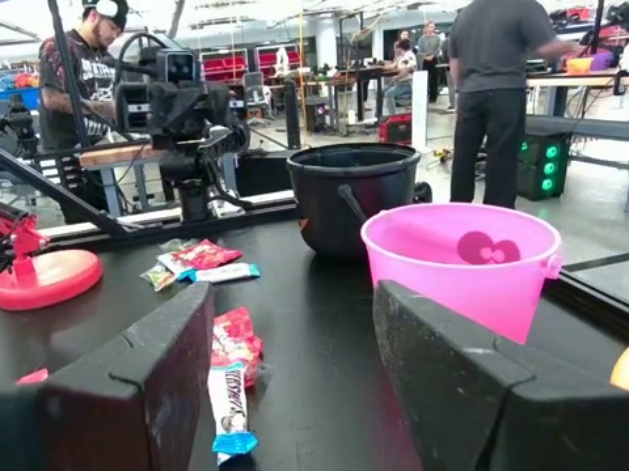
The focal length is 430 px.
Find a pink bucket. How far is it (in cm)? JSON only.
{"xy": [471, 254], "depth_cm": 40.4}
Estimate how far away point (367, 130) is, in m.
4.823
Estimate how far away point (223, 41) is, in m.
4.314
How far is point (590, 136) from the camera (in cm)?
297.5
